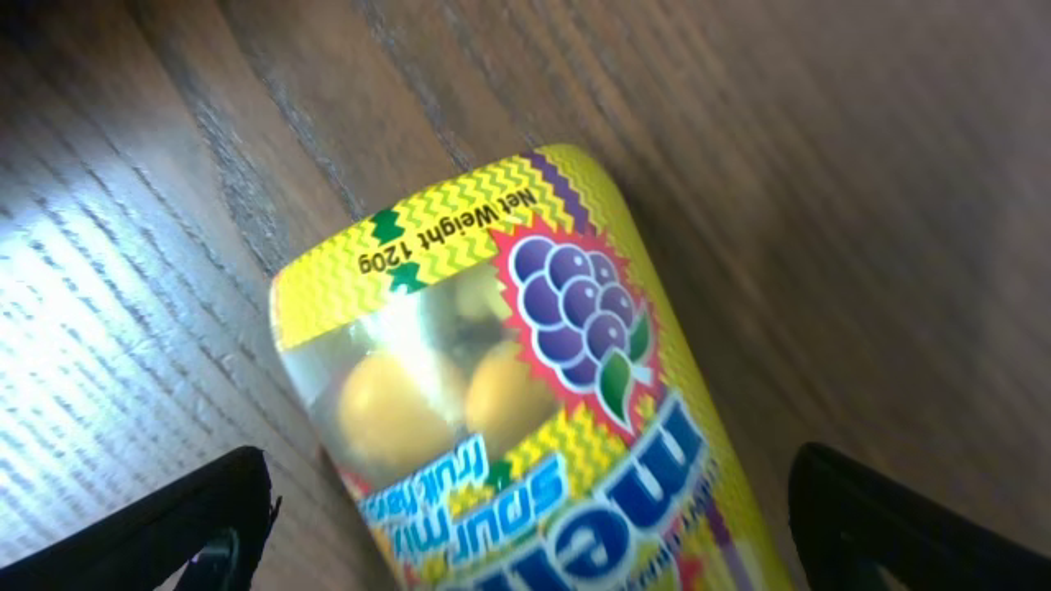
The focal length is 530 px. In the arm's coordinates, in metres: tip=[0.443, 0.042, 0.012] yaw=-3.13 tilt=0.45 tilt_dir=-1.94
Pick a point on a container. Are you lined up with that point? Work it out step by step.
Container: pixel (486, 358)
Spot straight below the gripper: (519, 488)
Gap right in the image ≈ -0.010 m
Gap up in the image ≈ 0.027 m
Image right, in the arm's axes = (cos(yaw), sin(yaw)) = (cos(-3.13), sin(-3.13)) = (-1.000, -0.012)
Image up, in the arm's axes = (-sin(yaw), cos(yaw)) = (0.012, -1.000)
Move = gap right × image right + gap up × image up = -0.010 × (-1.000, -0.012) + 0.027 × (0.012, -1.000) = (0.010, -0.027) m
Target = tip + move = (0.443, 0.042) + (0.010, -0.027) = (0.453, 0.015) m
Length of the move = √(0.010² + (-0.027)²) = 0.029 m
Lined up (within 0.02 m)? 0.029 ≥ 0.02, so no
